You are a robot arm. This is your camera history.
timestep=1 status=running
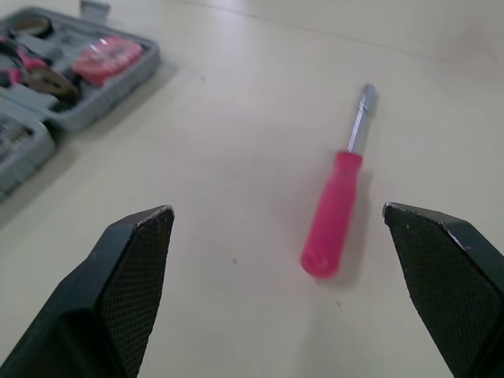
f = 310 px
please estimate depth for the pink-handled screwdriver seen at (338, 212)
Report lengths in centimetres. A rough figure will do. 17cm
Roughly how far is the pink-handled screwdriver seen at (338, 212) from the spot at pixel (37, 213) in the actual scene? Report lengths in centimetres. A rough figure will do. 19cm
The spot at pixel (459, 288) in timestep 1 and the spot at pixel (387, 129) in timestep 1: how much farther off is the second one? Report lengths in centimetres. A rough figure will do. 16cm
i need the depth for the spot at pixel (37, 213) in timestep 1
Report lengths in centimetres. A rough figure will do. 20cm
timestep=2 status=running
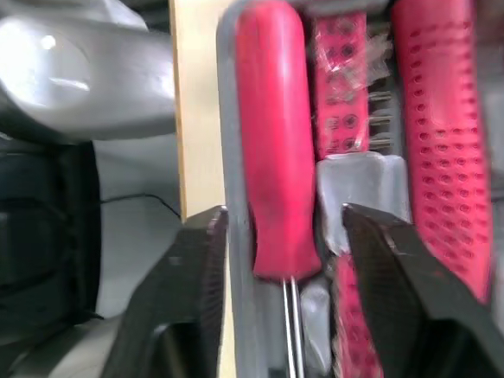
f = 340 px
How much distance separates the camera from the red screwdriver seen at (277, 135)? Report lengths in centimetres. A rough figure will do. 11cm
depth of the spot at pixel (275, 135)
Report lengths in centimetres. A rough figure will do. 11cm
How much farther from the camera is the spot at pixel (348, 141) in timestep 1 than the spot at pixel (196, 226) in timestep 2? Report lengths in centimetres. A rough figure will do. 14cm
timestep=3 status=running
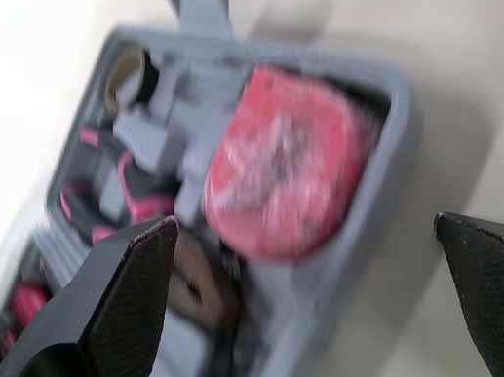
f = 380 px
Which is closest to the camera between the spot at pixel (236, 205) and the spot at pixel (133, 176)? the spot at pixel (236, 205)
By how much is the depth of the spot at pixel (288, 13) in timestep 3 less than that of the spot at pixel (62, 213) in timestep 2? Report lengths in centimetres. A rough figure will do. 12cm
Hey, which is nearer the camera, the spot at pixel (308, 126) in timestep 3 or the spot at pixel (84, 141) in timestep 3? the spot at pixel (308, 126) in timestep 3
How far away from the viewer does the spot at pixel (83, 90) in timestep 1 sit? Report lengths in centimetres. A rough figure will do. 27cm
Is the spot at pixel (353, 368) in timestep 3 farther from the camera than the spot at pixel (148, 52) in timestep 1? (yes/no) no
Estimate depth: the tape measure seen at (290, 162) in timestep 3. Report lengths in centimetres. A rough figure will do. 11cm
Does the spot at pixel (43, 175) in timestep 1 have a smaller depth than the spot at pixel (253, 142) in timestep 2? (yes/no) no
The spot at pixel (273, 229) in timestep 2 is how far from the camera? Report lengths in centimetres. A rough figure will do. 12cm
